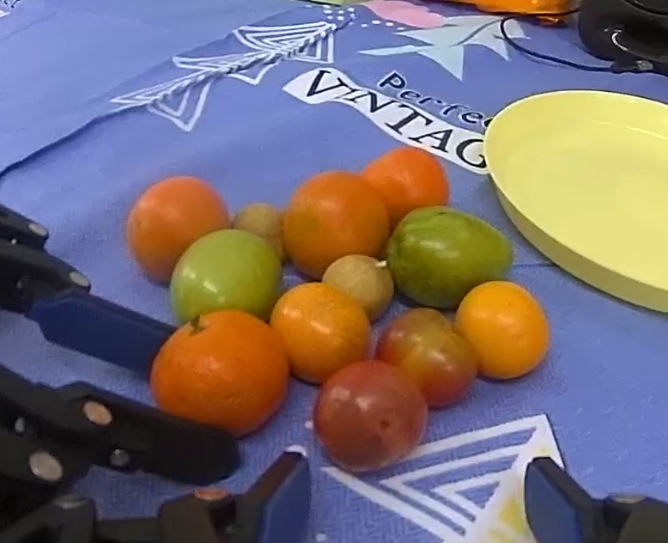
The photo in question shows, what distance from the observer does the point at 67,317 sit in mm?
182

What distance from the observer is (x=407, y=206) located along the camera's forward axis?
26.1 cm

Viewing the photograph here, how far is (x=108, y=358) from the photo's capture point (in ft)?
0.640

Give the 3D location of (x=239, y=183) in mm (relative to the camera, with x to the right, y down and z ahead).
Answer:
(-46, -43, 309)

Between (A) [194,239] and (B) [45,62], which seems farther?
(B) [45,62]

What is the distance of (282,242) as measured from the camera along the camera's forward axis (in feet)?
0.842

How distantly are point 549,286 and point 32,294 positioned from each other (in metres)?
0.193

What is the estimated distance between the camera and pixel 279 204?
0.295m

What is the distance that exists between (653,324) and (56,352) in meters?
0.231

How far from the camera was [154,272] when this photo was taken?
0.807 ft

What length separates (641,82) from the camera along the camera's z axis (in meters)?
0.412

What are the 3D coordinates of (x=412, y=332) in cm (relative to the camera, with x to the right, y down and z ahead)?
(2.4, 1.9, 19.5)

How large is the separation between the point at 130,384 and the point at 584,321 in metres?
0.169

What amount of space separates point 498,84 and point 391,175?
0.190 meters

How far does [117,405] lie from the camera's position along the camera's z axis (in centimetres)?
14.8

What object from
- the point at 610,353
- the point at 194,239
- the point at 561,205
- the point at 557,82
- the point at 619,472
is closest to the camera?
the point at 619,472

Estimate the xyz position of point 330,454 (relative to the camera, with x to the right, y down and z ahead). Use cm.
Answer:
(-0.1, 5.1, 17.3)

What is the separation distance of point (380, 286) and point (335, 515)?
3.57 inches

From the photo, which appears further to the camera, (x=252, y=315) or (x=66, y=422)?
(x=252, y=315)

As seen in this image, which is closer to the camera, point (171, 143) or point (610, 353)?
point (610, 353)

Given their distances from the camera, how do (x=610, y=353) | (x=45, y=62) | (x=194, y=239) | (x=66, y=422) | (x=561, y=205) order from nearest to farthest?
(x=66, y=422) → (x=610, y=353) → (x=194, y=239) → (x=561, y=205) → (x=45, y=62)

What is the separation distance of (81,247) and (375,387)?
166 mm

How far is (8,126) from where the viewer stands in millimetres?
376
